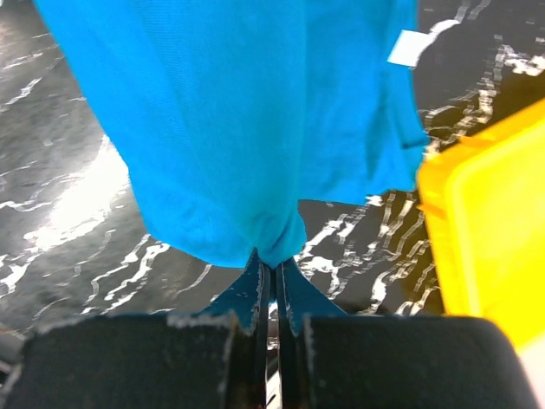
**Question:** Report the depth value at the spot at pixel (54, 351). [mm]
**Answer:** Somewhere near 31 millimeters.

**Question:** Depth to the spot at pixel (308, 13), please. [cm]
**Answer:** The camera is 24.9 centimeters from the spot at pixel (308, 13).

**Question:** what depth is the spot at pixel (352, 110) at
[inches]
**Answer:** The camera is 11.2 inches from the spot at pixel (352, 110).

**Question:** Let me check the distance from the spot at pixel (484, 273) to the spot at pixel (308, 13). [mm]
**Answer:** 346 millimeters or so.

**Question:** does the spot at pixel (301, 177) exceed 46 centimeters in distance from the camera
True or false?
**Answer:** false

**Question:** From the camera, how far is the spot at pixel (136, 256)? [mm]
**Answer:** Roughly 270 millimeters from the viewpoint.

